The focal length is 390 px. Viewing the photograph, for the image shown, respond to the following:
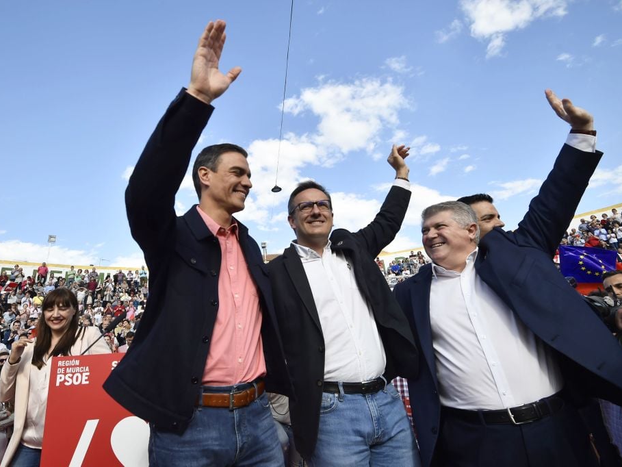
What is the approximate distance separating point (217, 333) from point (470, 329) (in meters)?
1.40

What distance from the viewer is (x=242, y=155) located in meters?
2.12

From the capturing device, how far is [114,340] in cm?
1104

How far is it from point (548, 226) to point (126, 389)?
240 cm

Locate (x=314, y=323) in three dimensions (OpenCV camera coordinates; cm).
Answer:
(2, 51, 218)

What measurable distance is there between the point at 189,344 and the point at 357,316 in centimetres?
108

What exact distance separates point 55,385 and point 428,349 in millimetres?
2607

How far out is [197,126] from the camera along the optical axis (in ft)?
4.84

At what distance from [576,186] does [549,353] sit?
95cm

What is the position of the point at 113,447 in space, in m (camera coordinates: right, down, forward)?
(-1.41, 1.53, 2.73)

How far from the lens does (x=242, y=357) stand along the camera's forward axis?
1727 mm

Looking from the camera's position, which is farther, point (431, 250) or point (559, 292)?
point (431, 250)

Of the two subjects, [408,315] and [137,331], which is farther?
[408,315]

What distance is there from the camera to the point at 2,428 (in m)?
3.85

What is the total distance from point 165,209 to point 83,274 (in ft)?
88.4

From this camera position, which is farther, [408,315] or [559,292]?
[408,315]

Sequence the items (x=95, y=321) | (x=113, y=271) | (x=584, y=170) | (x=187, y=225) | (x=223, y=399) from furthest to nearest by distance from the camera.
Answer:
(x=113, y=271), (x=95, y=321), (x=584, y=170), (x=187, y=225), (x=223, y=399)

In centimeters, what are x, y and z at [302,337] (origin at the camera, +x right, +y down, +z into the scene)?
(-5, 58, 215)

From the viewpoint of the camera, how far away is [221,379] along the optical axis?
5.42 feet

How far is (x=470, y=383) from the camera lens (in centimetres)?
211

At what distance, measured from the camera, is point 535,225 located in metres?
2.42

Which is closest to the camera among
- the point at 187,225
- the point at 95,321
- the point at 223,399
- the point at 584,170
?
the point at 223,399

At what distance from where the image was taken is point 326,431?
2.02 metres
